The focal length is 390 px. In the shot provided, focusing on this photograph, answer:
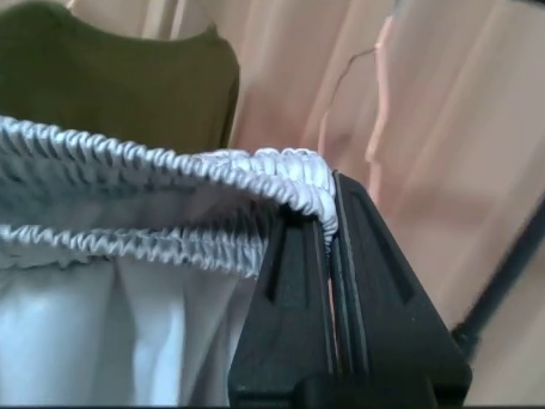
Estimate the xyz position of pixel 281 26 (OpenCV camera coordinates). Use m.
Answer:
(0.013, -0.239, 0.519)

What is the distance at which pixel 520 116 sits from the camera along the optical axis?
18.08 inches

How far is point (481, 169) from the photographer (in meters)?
0.50

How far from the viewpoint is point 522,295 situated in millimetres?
543

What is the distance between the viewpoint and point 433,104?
19.35 inches

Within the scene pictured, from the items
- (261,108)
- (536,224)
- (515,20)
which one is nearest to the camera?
(536,224)

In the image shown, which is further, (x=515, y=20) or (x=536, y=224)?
(x=515, y=20)

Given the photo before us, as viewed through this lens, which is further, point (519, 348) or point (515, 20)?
point (519, 348)

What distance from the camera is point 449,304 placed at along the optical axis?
58.4 centimetres

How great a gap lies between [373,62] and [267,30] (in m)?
0.15

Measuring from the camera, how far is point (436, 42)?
46.2 centimetres

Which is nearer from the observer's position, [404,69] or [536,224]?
[536,224]

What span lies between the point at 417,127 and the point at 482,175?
10.8cm

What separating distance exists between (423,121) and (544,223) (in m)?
0.26

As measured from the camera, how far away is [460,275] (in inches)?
22.09

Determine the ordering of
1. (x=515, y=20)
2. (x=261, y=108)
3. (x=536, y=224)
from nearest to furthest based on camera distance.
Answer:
(x=536, y=224) < (x=515, y=20) < (x=261, y=108)

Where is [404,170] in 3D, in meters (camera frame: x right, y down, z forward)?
(0.187, -0.048, 0.535)

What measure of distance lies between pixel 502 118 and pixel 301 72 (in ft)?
0.88

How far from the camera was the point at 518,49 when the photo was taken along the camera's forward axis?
1.427ft

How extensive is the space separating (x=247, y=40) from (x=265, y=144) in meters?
0.15

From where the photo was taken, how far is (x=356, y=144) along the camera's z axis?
0.54 m

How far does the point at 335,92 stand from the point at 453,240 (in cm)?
27.3

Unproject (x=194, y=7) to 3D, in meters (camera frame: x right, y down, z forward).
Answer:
(-0.111, -0.280, 0.554)
